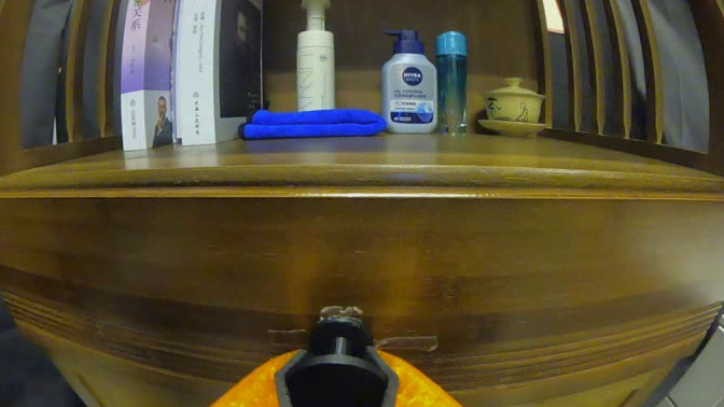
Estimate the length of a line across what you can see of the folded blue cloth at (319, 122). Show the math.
Physical size ≈ 13.4 cm
Edges: (243, 125), (383, 120)
Size in the image = √((383 − 243)² + (125 − 120)²) = 140 px
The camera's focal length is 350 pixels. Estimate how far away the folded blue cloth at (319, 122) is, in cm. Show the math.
Distance from the camera = focal length × physical size ÷ size in the image = 350 × 13.4 ÷ 140 = 33.5 cm
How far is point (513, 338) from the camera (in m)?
0.157
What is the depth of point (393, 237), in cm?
14.6
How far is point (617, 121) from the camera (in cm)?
26.6
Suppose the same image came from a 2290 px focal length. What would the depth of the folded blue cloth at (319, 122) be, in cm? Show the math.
Distance from the camera = focal length × physical size ÷ size in the image = 2290 × 13.4 ÷ 140 = 219.2 cm
